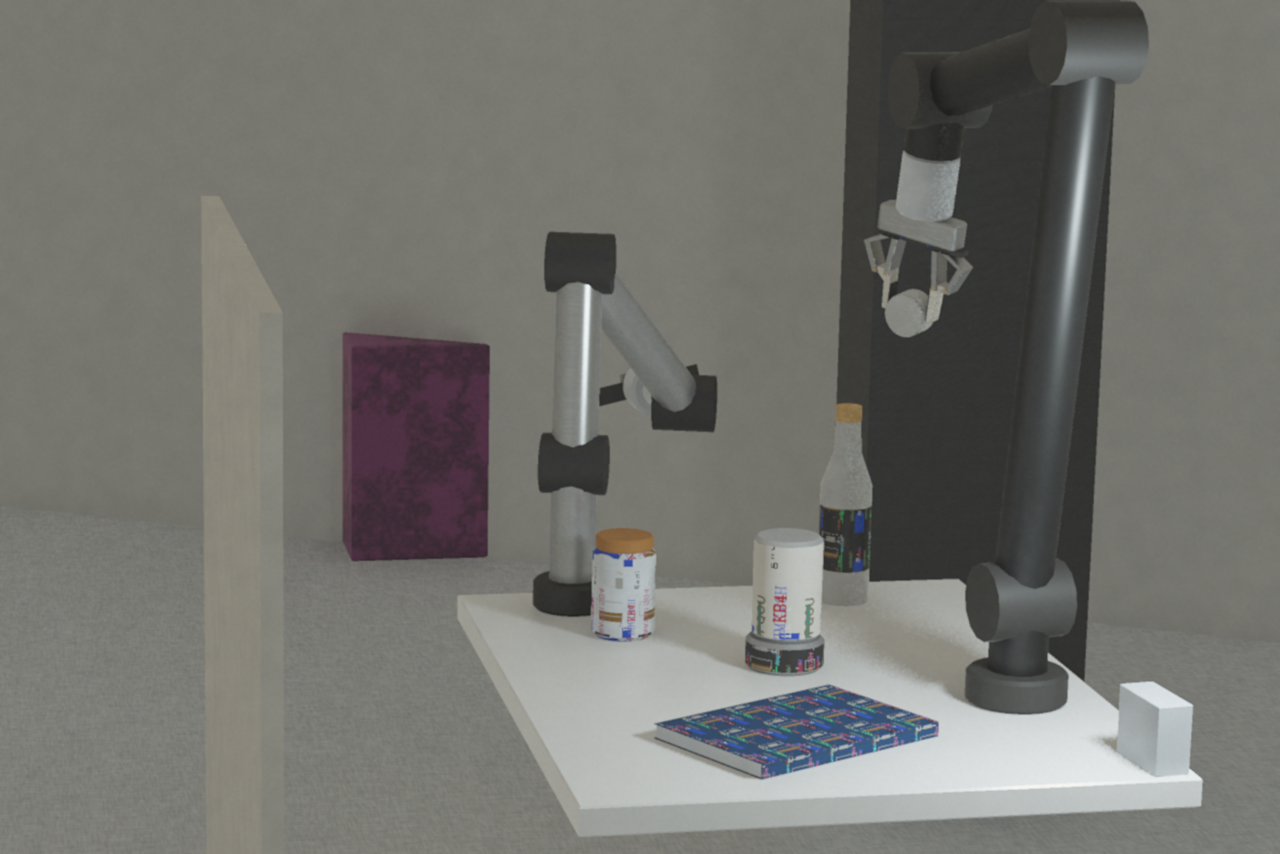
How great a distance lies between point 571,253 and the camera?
342.4cm

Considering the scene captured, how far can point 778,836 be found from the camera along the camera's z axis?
459.2cm

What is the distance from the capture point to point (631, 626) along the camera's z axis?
3.360m

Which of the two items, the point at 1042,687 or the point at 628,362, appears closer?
the point at 1042,687

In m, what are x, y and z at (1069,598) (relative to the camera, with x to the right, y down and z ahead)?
(0.441, 0.176, 3.129)

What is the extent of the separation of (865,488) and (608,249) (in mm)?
412

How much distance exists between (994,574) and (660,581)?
2.991m

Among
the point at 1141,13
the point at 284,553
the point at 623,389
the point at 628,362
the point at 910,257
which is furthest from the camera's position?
the point at 284,553

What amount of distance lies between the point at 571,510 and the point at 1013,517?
581 millimetres

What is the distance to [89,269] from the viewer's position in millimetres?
6433

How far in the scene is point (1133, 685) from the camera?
9.813 ft

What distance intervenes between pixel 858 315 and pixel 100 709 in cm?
150.1

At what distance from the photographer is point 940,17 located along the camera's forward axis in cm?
447.5

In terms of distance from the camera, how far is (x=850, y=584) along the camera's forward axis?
3534 millimetres

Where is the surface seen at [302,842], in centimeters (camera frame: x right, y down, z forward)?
(-50.0, 61.6, 452.2)

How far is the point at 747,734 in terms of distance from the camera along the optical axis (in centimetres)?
298.9

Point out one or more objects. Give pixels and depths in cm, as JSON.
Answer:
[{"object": "can", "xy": [787, 585], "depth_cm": 323.0}, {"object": "jar", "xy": [623, 585], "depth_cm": 334.9}]

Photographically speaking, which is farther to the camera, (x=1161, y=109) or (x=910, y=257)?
(x=1161, y=109)
